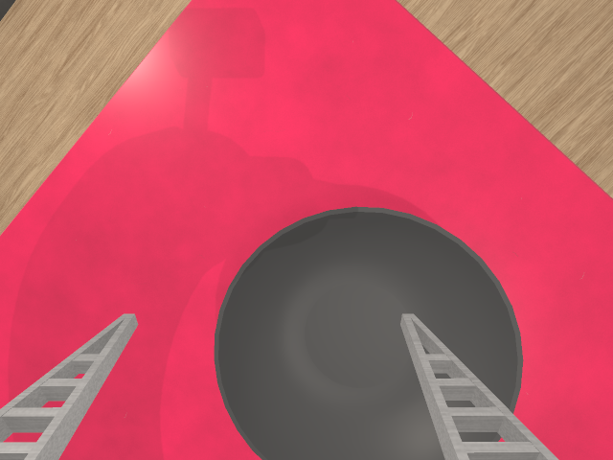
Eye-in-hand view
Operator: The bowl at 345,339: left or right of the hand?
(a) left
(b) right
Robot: (b) right
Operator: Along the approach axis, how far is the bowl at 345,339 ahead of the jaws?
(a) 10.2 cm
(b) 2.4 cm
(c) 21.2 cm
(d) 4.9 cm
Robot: (a) 10.2 cm
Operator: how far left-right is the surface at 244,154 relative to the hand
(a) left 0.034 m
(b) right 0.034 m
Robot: (a) left 0.034 m
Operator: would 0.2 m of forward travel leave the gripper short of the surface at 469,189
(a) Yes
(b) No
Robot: (b) No
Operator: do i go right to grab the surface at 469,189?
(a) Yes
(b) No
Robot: (a) Yes
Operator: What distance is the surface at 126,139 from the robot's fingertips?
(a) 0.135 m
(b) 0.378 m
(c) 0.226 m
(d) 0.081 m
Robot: (c) 0.226 m
